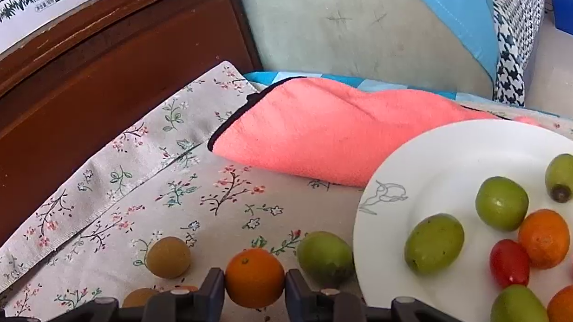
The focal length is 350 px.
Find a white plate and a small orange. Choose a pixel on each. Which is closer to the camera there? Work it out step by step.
White plate: pixel (436, 173), depth ≈ 20.5 cm
Small orange: pixel (256, 276), depth ≈ 13.2 cm
Comparison: 13.2 < 20.5
Closer to the camera: small orange
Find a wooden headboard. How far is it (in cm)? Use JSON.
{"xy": [0, 146], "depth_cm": 27.3}
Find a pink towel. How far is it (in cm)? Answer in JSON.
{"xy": [325, 129], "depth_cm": 26.2}
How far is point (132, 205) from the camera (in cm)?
31.1
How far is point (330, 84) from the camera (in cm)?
32.0
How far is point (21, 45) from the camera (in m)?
0.25
